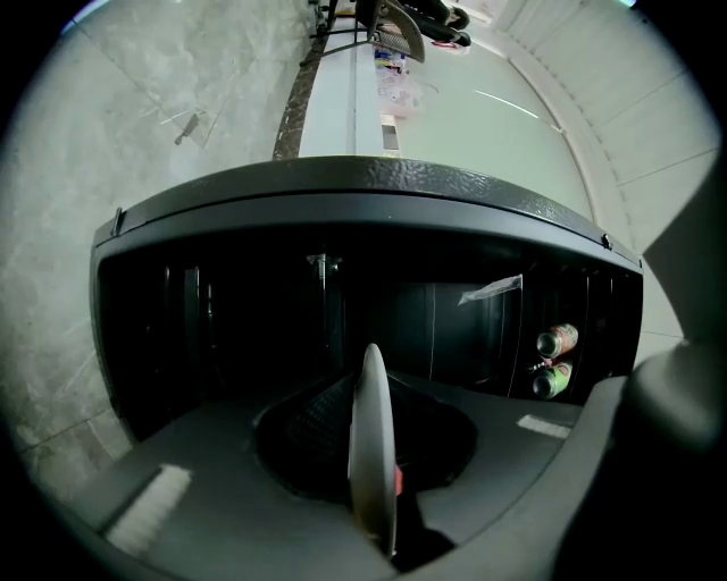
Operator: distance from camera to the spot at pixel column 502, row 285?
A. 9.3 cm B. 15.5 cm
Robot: B
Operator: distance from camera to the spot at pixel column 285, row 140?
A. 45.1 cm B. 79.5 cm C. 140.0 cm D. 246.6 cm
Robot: A
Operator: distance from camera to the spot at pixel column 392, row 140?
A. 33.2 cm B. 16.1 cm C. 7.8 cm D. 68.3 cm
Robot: D
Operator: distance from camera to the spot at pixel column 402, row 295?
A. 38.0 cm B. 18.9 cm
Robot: A
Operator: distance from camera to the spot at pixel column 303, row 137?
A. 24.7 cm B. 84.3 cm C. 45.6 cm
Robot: C
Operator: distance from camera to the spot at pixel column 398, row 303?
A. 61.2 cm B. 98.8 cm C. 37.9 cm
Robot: C
